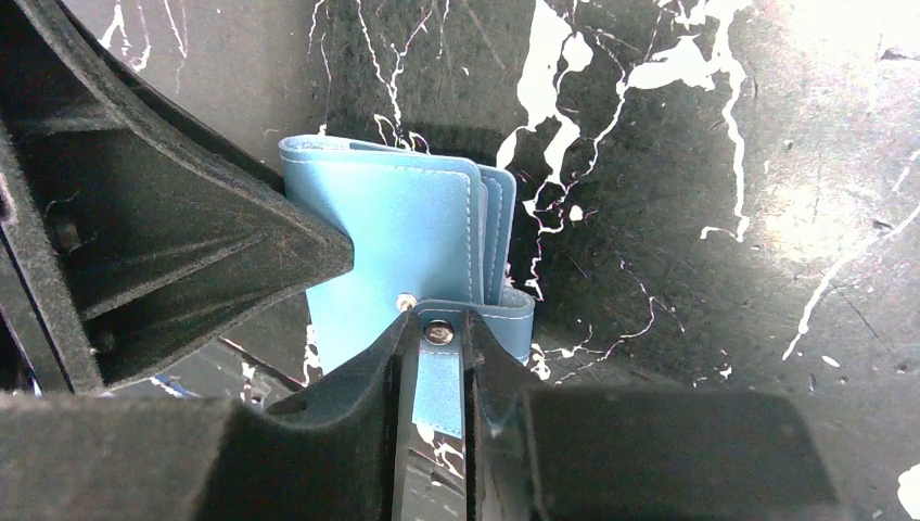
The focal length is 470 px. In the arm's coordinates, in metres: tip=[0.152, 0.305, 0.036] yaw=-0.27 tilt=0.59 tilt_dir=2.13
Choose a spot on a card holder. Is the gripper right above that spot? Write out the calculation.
Card holder: at (420, 206)
Going straight down, the gripper lands at: (440, 315)
Gap right in the image ≈ -0.006 m
Gap up in the image ≈ 0.037 m
Image right, in the arm's axes = (cos(yaw), sin(yaw)) = (cos(-0.27), sin(-0.27)) = (0.964, -0.267)
Image up, in the arm's axes = (-sin(yaw), cos(yaw)) = (0.267, 0.964)
Move = gap right × image right + gap up × image up = -0.006 × (0.964, -0.267) + 0.037 × (0.267, 0.964) = (0.004, 0.037) m
New position = tip + move = (0.152, 0.305) + (0.004, 0.037) = (0.156, 0.342) m
Distance to move = √(0.004² + 0.037²) = 0.037 m
Lined up (within 0.02 m)? 0.037 ≥ 0.02, so no
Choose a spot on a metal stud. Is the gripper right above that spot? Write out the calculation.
Metal stud: at (438, 330)
Going straight down, the gripper lands at: (440, 315)
Gap right in the image ≈ -0.001 m
Gap up in the image ≈ -0.005 m
Image right, in the arm's axes = (cos(yaw), sin(yaw)) = (cos(-0.27), sin(-0.27)) = (0.964, -0.267)
Image up, in the arm's axes = (-sin(yaw), cos(yaw)) = (0.267, 0.964)
Move = gap right × image right + gap up × image up = -0.001 × (0.964, -0.267) + (-0.005) × (0.267, 0.964) = (-0.002, -0.005) m
New position = tip + move = (0.152, 0.305) + (-0.002, -0.005) = (0.150, 0.300) m
Distance to move = √((-0.002)² + (-0.005)²) = 0.005 m
Lined up (within 0.02 m)? 0.005 < 0.02, so yes
